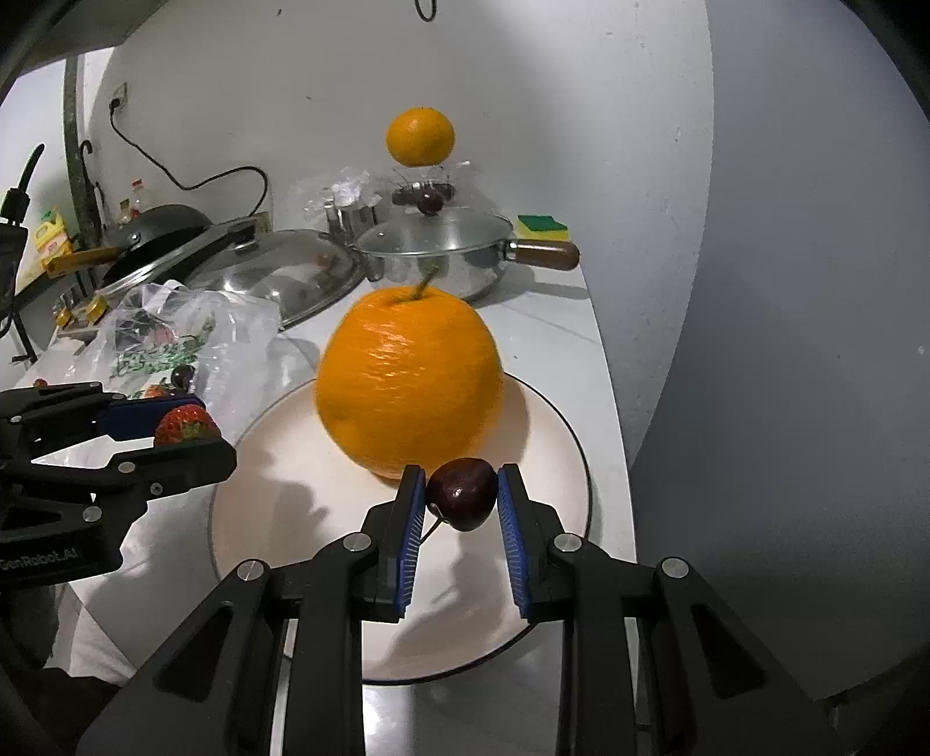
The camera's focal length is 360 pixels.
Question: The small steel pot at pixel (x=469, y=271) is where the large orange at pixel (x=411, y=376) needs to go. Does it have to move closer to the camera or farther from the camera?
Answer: farther

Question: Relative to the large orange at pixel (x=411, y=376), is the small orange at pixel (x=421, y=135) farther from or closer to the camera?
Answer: farther

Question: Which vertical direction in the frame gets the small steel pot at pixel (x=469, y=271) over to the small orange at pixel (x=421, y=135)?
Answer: up

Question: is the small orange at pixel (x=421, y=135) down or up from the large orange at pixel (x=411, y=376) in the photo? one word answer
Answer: up

